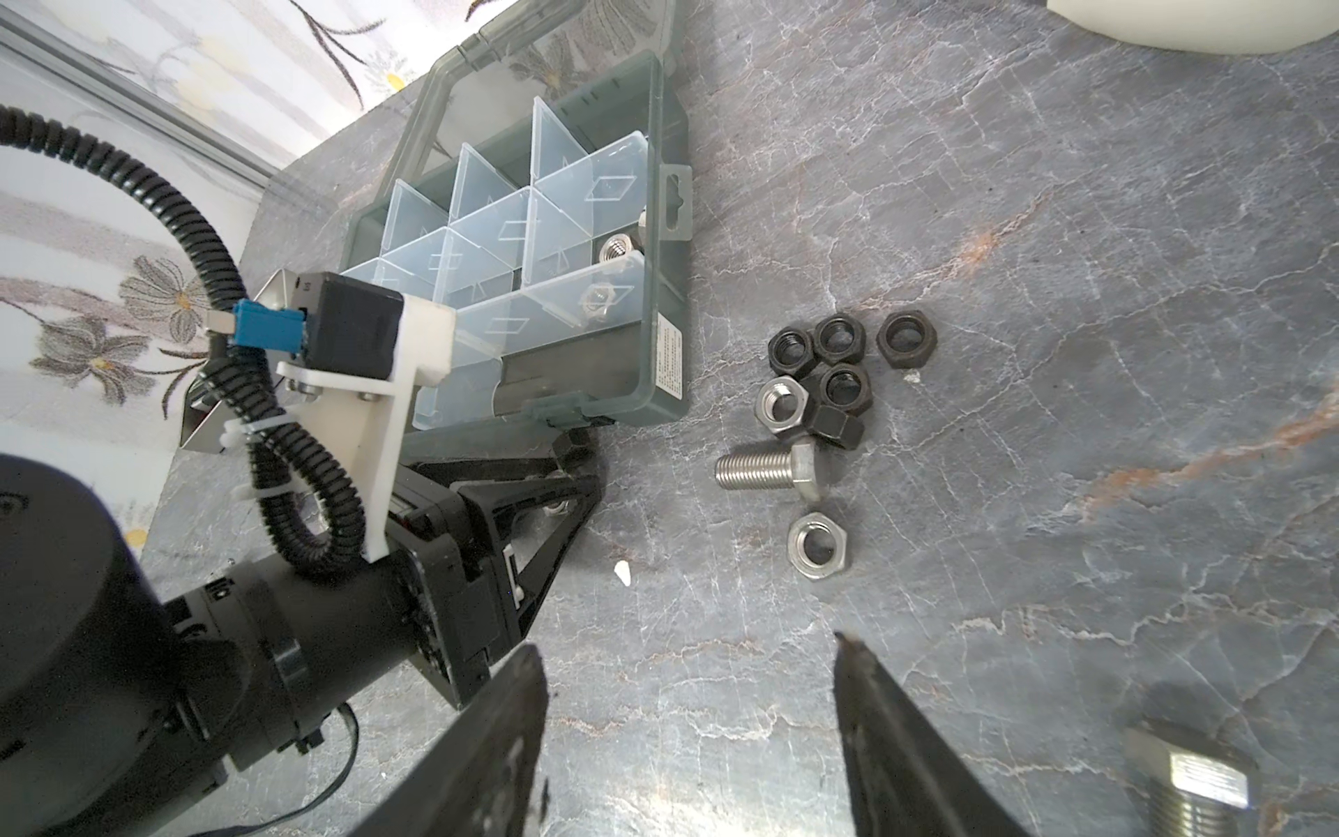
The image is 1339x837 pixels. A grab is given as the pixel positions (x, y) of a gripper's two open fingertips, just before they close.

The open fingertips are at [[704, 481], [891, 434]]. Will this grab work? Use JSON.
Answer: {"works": true}

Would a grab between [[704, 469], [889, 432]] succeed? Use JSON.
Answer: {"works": true}

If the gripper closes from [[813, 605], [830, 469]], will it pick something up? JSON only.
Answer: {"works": false, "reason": "blocked"}

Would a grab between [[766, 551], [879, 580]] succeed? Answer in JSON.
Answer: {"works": true}

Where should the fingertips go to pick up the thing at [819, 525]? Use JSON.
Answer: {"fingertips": [[772, 513], [874, 589]]}

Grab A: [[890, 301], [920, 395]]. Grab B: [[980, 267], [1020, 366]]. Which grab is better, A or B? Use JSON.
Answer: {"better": "A", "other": "misses"}

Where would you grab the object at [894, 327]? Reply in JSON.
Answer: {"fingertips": [[894, 303], [916, 391]]}

